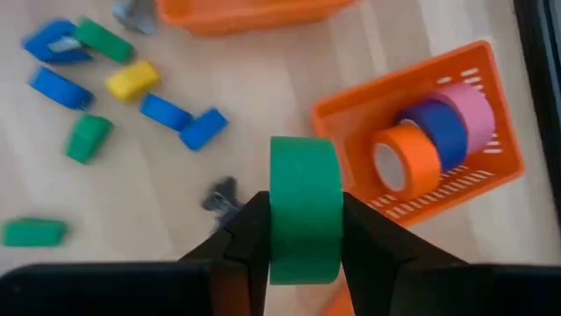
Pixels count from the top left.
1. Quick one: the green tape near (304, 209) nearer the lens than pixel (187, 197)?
Yes
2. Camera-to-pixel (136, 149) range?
~24 centimeters
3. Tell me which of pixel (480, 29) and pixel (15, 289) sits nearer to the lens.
Pixel (15, 289)
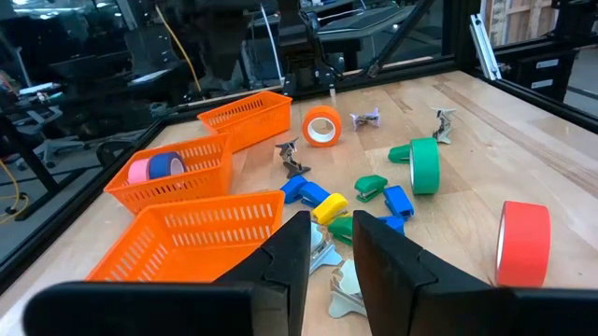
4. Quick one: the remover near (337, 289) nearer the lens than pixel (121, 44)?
Yes
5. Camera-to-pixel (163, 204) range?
~31 centimeters
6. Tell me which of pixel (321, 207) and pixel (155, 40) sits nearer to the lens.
Pixel (321, 207)
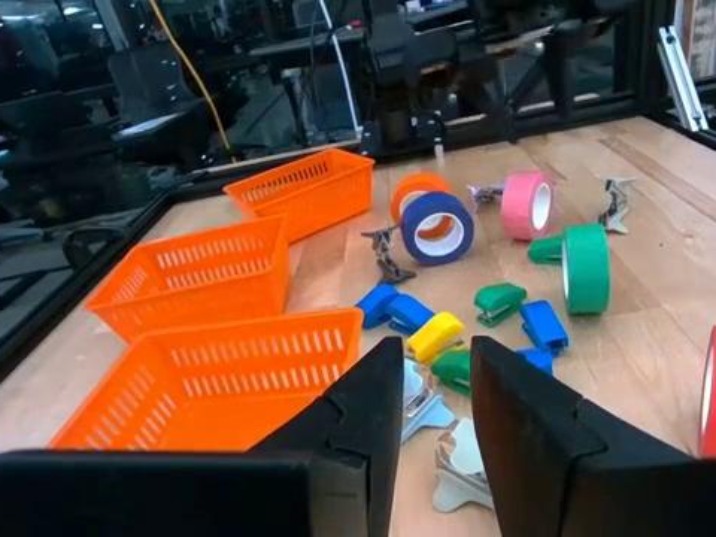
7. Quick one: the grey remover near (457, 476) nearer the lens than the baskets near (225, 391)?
Yes
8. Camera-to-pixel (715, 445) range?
~21 centimeters
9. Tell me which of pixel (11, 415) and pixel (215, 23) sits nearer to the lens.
Pixel (11, 415)
